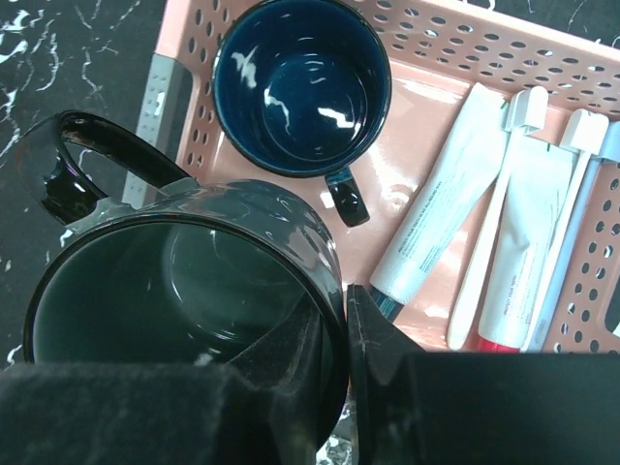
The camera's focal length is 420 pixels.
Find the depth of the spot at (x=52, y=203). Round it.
12 centimeters
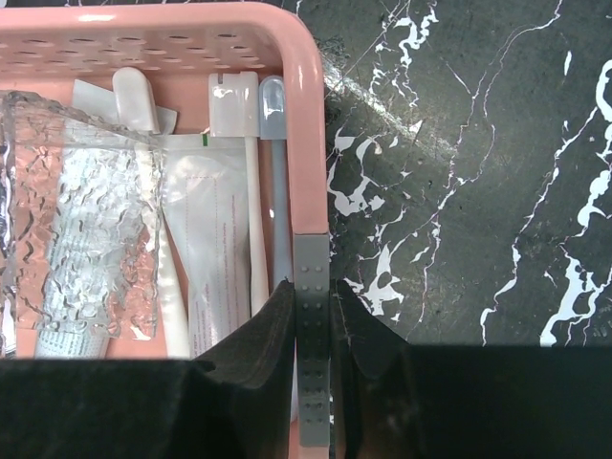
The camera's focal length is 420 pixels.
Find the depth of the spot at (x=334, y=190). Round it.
21 centimeters
